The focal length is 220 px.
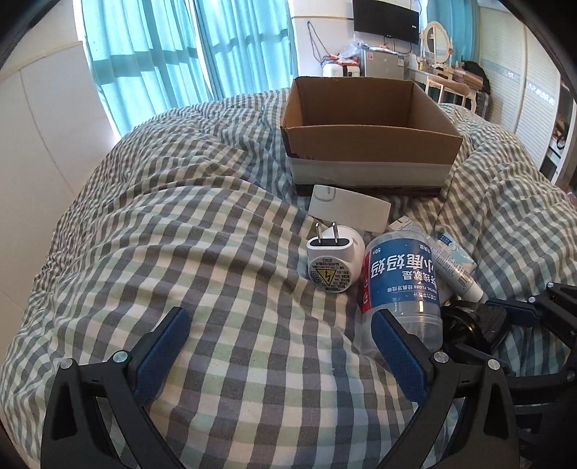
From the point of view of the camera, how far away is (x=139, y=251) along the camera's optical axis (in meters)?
0.128

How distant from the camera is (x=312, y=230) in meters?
0.219

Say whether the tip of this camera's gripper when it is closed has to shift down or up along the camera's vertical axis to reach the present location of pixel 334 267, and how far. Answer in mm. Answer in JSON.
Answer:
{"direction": "up", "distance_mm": 20}

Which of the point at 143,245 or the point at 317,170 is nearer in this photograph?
the point at 143,245

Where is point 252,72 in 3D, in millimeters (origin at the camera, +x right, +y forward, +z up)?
(-291, 1752, 1799)

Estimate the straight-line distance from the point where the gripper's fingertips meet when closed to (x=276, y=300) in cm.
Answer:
1.2

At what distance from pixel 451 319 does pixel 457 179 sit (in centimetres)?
23.6

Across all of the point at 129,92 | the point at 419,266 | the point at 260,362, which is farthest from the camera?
the point at 129,92

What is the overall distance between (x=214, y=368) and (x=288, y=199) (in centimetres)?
21.3

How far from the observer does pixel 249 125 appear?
41.6 centimetres

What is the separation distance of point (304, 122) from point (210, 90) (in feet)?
6.933

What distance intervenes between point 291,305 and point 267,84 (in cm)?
247.8

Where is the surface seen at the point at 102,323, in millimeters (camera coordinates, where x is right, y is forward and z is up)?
(-100, 89, -43)

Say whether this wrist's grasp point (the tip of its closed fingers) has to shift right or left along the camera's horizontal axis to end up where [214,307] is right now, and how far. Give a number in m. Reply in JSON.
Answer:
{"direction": "left", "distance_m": 0.037}

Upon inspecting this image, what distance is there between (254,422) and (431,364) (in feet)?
0.249

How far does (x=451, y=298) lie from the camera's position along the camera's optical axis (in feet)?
0.533

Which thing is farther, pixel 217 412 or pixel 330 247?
pixel 330 247

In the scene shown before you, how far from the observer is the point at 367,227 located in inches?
7.11

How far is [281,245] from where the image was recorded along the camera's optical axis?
7.11 inches

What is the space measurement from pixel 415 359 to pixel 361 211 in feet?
0.439

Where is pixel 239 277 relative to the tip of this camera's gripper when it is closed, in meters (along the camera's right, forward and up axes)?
(-0.026, 0.010, 0.015)

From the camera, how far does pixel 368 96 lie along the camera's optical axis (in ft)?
0.994

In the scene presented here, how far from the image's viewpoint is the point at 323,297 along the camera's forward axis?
0.526 feet

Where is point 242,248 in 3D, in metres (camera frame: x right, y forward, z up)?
(-0.026, 0.152, -0.001)

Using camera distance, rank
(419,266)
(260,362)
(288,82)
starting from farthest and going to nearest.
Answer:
(288,82), (419,266), (260,362)

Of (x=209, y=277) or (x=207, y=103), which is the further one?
(x=207, y=103)

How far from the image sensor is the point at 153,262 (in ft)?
0.412
